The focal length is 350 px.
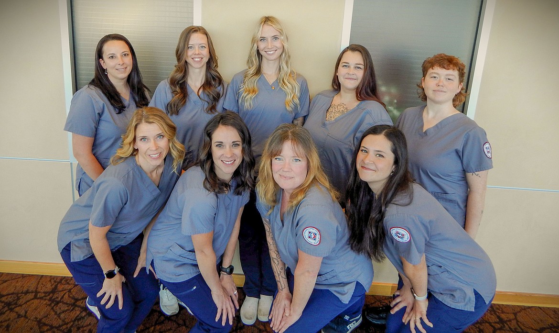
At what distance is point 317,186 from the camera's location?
157cm

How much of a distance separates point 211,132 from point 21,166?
5.44 ft

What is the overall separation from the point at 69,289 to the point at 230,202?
148cm

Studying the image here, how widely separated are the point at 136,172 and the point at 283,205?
715mm

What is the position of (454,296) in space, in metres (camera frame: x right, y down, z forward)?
(0.76, 0.56, 1.52)

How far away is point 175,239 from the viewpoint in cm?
174

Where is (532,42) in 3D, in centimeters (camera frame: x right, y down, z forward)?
(157, -77, 217)

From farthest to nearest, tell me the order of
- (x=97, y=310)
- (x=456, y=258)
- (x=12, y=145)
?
(x=12, y=145) > (x=97, y=310) > (x=456, y=258)

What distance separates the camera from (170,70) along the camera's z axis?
2.34 meters

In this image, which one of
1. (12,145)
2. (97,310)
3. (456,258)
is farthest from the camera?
(12,145)

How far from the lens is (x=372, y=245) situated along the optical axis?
1.61 m

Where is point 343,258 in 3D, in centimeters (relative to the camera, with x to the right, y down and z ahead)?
(30, 43, 165)

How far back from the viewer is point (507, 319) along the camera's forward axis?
235 centimetres

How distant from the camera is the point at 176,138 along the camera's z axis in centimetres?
193

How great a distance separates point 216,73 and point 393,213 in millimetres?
1330

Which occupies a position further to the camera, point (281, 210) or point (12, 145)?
point (12, 145)

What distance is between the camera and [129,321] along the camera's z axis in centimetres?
186

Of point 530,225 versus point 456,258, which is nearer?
point 456,258

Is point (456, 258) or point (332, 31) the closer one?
point (456, 258)

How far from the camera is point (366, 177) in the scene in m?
1.52

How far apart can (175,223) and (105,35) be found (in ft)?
4.17

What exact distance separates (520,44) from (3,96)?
334cm

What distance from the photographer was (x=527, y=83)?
2.22m
